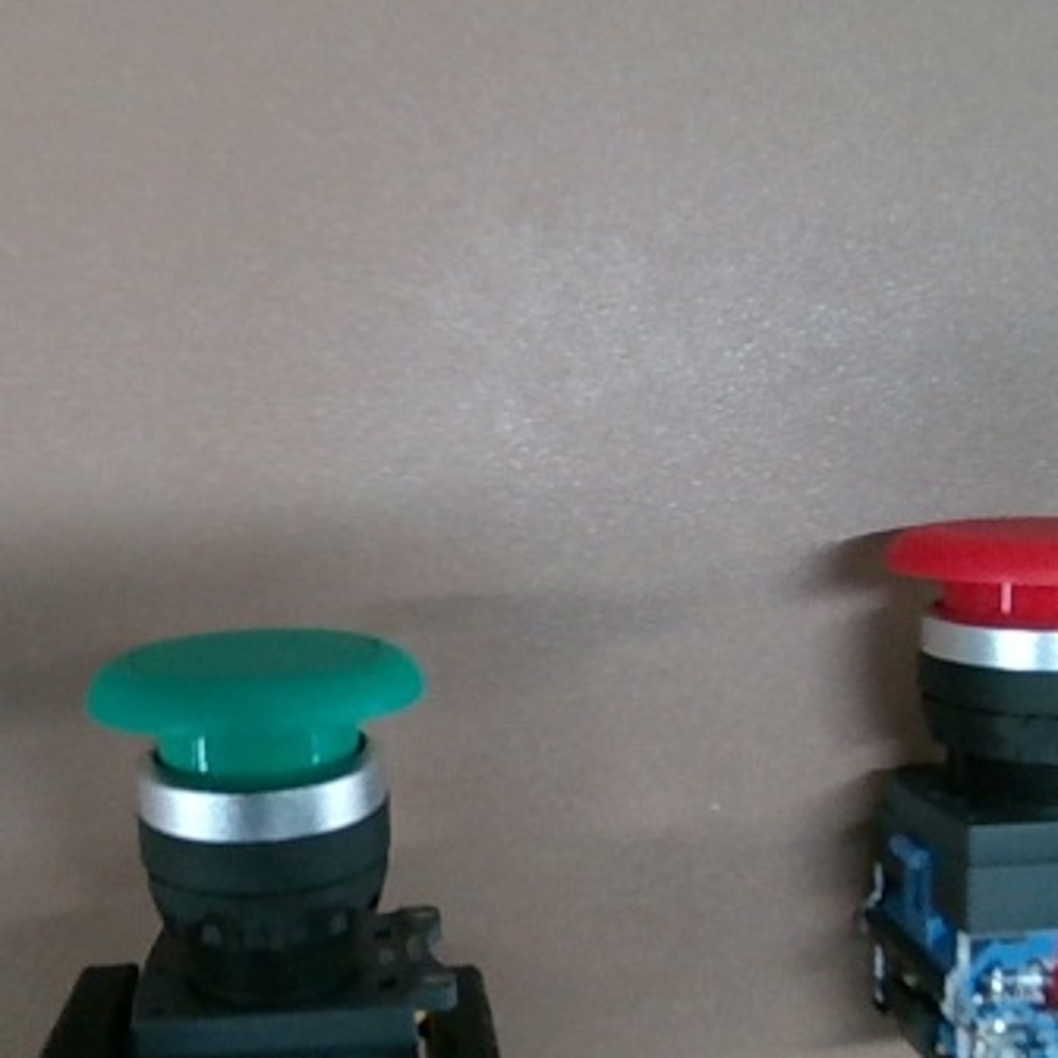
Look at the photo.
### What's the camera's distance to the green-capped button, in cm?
12.8 centimeters

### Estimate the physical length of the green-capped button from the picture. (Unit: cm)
3.4 centimeters

